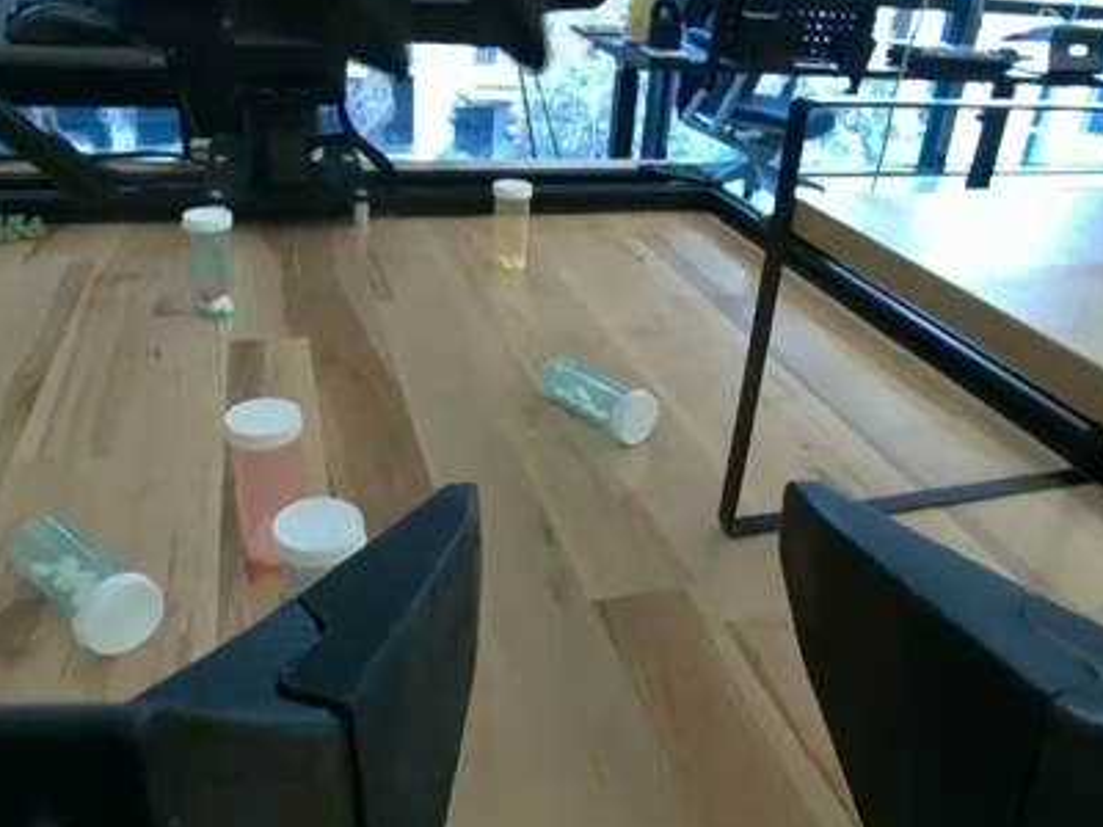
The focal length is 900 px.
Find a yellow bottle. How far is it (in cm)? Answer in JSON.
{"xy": [508, 188], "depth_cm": 62.6}
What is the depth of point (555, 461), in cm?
41.8
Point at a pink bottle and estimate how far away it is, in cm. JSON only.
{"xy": [263, 420], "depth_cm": 31.4}
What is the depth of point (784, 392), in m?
0.50
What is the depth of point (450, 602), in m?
0.09
